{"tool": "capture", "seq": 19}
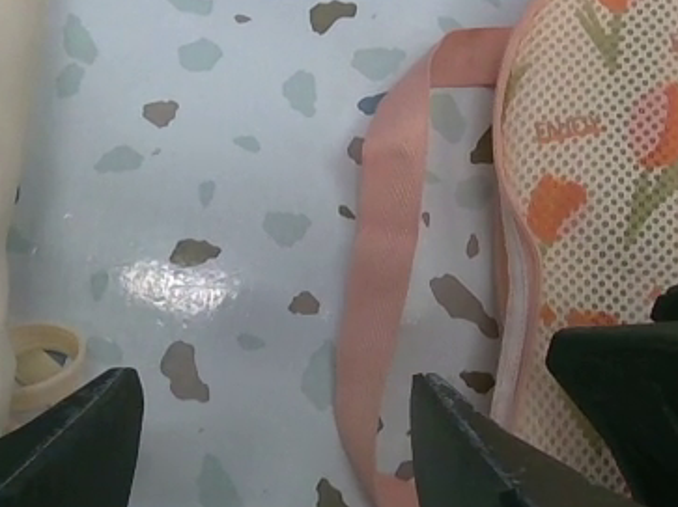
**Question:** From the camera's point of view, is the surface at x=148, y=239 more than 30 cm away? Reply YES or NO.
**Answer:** NO

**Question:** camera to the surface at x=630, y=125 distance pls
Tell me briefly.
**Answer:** About 23.5 cm.

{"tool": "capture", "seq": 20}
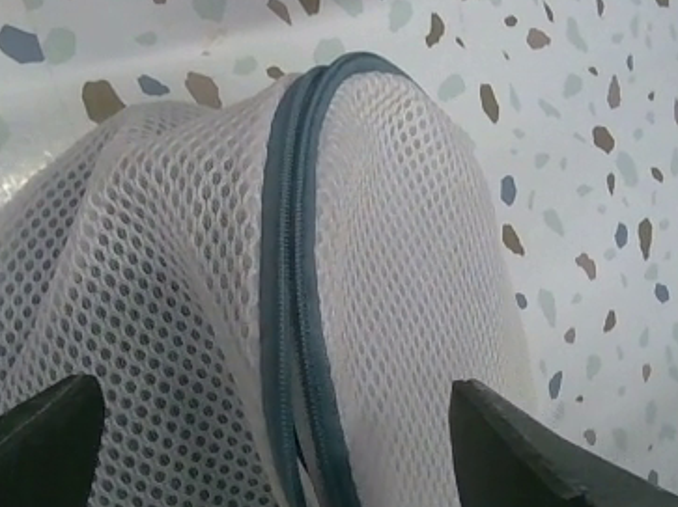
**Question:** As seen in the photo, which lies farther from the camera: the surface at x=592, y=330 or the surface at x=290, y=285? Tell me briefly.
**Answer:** The surface at x=592, y=330 lies farther out.

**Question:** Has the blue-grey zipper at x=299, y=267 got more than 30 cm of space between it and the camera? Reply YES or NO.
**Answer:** NO

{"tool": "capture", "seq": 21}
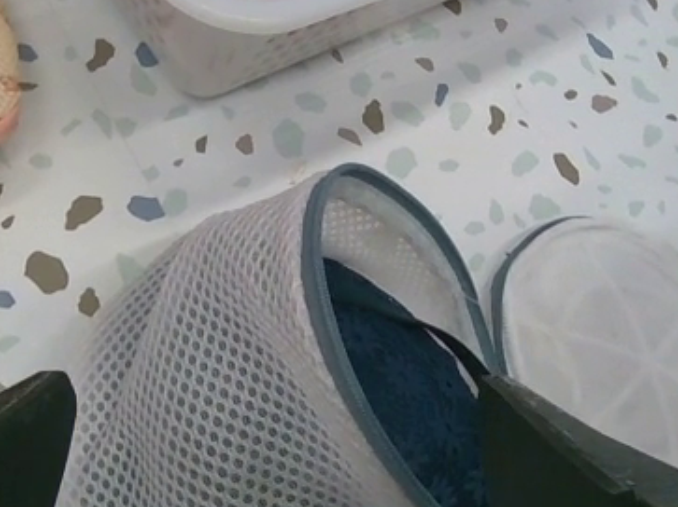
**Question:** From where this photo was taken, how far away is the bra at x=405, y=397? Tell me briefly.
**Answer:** Around 22.9 cm.

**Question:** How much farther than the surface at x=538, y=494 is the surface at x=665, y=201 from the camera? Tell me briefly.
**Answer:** Around 31.0 cm, I think.

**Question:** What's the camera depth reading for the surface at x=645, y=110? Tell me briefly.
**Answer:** Maybe 44.7 cm.

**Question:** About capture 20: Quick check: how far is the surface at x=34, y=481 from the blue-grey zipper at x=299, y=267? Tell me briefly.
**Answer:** It comes to 6.4 cm.

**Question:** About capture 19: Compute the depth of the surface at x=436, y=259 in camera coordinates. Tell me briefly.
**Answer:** The depth is 24.9 cm.

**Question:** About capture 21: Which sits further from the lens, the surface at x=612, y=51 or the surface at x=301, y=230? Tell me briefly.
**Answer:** The surface at x=612, y=51 is the more distant one.

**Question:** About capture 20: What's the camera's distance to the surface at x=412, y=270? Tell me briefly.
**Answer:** It's roughly 18.2 cm from the lens.

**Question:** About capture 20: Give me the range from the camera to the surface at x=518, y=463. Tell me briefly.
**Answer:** I'd say 10.1 cm.

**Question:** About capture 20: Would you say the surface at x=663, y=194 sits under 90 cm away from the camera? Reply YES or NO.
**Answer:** YES

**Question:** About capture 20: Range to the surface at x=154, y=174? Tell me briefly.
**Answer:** It's about 15.6 cm away.

